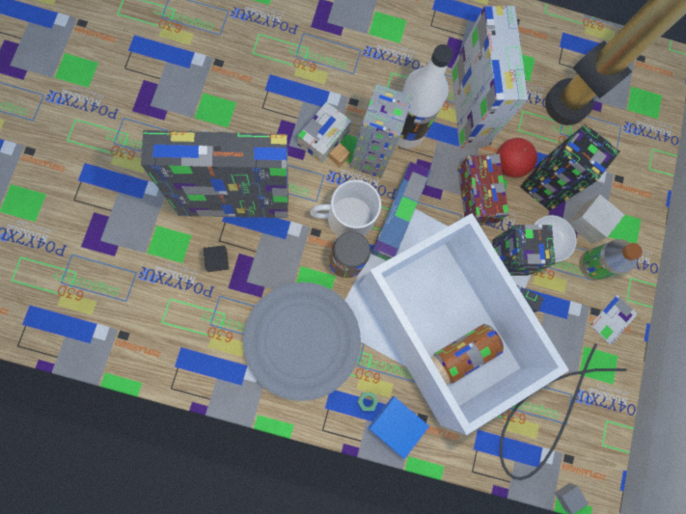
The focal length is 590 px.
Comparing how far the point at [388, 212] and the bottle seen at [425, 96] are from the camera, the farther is the point at [388, 212].
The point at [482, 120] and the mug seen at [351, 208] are 295 millimeters apart.
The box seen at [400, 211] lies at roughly 1129 millimeters from the camera.
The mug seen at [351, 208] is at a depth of 1161 millimeters.
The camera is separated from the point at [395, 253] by 1112 millimeters.
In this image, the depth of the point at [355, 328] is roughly 1106 millimeters.
